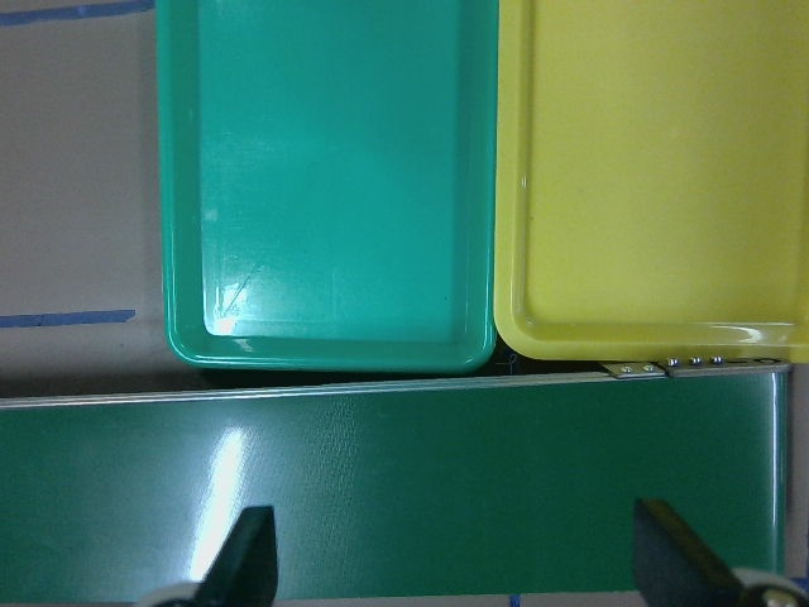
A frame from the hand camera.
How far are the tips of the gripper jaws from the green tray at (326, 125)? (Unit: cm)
36 cm.
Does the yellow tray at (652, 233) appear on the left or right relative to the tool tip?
Right.
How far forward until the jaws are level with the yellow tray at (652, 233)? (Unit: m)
0.30 m.
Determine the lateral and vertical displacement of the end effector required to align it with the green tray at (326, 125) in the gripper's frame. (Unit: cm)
7 cm to the left; 16 cm up.
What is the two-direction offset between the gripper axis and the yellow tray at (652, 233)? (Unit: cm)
17 cm to the right; 8 cm up.
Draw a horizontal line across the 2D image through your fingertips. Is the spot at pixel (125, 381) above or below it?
Above.
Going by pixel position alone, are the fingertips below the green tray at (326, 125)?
Yes.
